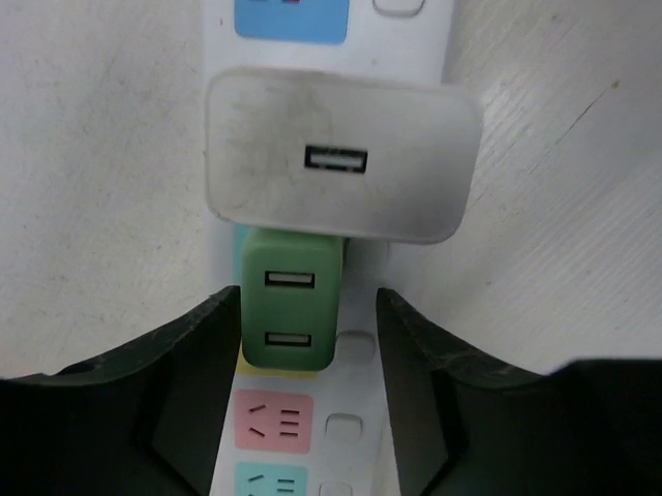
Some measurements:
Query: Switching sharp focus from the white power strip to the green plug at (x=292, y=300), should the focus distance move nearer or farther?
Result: nearer
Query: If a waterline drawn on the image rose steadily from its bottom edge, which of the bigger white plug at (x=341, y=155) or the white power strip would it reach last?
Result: the bigger white plug
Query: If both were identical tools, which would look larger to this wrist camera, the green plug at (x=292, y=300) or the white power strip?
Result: the green plug
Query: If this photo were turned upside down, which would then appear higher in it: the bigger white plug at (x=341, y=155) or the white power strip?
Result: the white power strip
